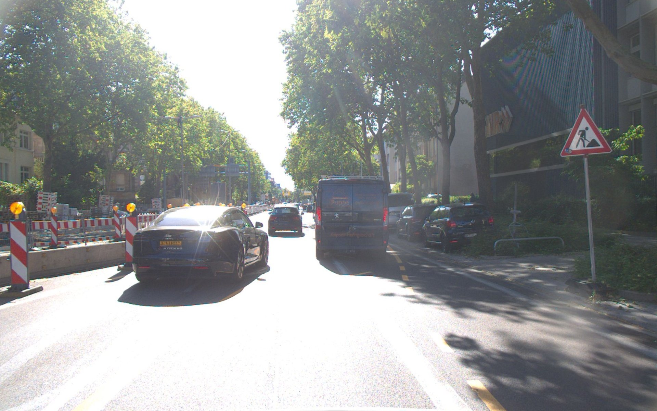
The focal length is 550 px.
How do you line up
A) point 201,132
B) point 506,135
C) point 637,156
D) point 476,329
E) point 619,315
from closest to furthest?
point 476,329
point 619,315
point 637,156
point 506,135
point 201,132

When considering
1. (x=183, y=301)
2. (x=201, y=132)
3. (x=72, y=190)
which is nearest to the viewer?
(x=183, y=301)

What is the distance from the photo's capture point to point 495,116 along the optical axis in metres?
39.3

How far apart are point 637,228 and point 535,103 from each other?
15.1 metres

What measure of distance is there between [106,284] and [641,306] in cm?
915

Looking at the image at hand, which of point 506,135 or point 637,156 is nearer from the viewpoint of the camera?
point 637,156

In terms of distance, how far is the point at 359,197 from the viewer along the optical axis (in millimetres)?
14688

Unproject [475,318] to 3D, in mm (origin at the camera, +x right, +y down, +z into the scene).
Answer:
(1930, 1503, 7538)

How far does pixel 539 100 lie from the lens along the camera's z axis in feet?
108

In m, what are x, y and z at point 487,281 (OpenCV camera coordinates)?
(3.05, 1.50, 11.01)

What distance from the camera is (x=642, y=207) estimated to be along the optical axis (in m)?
19.2

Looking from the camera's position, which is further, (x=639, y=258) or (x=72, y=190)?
(x=72, y=190)

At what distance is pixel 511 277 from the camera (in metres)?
11.4

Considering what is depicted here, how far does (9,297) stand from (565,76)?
28.4 meters

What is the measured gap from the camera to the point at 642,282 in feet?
27.9

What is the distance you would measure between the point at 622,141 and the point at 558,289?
20.4 m

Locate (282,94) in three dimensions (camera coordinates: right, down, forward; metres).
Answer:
(-4.78, -9.44, 50.89)

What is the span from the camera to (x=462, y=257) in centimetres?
1554

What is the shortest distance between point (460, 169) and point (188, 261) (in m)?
55.4

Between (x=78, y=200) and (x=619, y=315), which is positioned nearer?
(x=619, y=315)

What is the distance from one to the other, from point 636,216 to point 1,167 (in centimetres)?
5216

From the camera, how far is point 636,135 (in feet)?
73.9

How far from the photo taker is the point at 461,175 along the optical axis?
6191 cm
